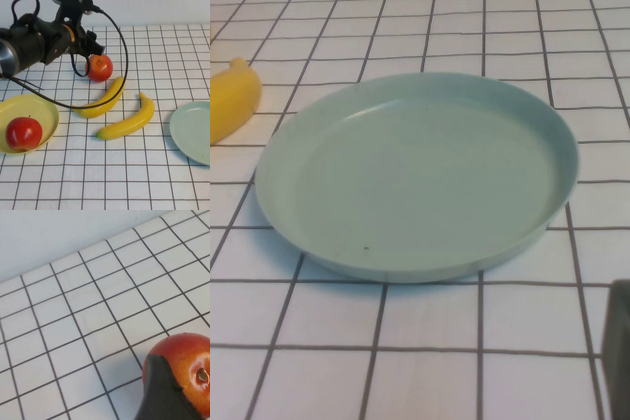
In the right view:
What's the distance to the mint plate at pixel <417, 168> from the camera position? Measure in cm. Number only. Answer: 37.6
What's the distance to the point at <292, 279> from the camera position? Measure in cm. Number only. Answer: 31.8
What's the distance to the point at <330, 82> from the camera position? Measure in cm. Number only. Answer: 47.9
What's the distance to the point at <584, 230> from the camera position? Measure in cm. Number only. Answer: 32.7
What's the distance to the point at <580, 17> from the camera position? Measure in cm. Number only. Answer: 53.4
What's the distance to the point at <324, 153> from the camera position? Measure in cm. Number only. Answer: 39.6
